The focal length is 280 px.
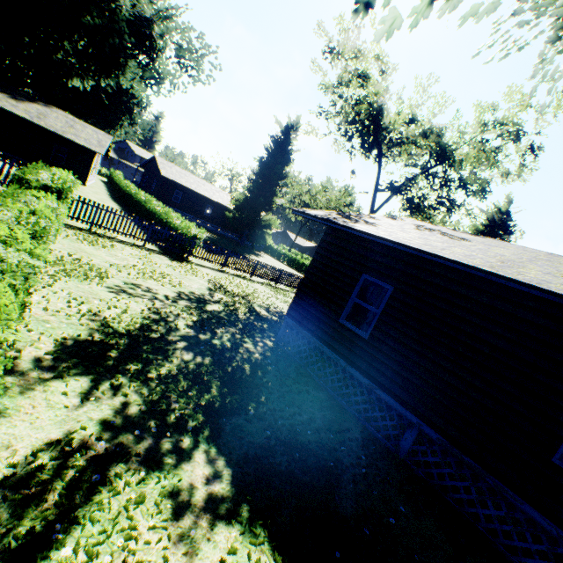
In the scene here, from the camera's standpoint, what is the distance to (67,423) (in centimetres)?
379

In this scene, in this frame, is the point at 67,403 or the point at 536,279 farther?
the point at 536,279

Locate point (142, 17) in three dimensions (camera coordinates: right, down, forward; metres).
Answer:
(-10.67, -20.23, 21.55)

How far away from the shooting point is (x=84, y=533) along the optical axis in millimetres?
2727

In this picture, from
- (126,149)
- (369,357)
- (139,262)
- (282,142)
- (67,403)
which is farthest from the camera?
(126,149)

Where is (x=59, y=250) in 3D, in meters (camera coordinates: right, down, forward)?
(-7.42, -1.04, 9.41)

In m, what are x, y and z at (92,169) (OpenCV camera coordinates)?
(-19.33, -11.49, 28.84)

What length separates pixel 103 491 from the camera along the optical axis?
3209mm

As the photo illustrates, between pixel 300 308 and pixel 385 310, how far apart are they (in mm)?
2995

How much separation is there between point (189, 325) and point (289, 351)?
3.44 m

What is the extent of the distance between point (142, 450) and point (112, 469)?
1.45 feet

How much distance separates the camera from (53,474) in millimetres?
3119

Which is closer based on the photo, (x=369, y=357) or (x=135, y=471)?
(x=135, y=471)

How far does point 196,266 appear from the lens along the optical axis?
16281 millimetres

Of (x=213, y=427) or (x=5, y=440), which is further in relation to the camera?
(x=213, y=427)

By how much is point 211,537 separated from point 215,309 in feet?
25.8

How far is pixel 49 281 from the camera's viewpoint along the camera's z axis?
711 cm

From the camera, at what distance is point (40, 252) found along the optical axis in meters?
4.50

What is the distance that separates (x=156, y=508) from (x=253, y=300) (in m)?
11.4

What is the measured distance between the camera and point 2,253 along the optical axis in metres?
3.45

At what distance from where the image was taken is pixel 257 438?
5113mm

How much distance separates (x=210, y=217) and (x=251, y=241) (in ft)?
24.1

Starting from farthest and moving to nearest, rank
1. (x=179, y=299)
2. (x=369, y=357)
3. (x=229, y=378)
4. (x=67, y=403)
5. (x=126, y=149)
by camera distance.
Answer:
(x=126, y=149)
(x=179, y=299)
(x=369, y=357)
(x=229, y=378)
(x=67, y=403)
